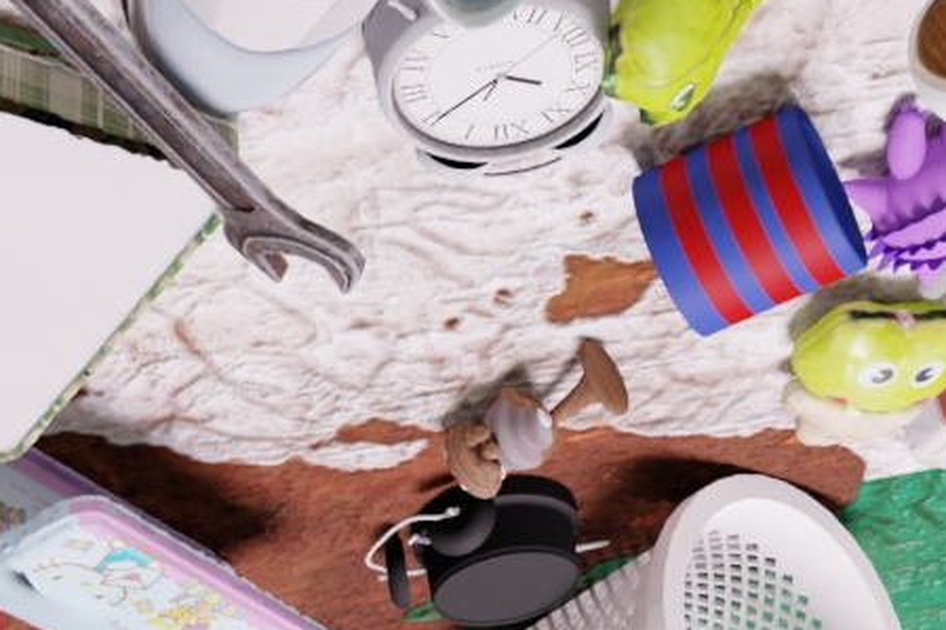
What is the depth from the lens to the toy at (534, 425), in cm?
93.2
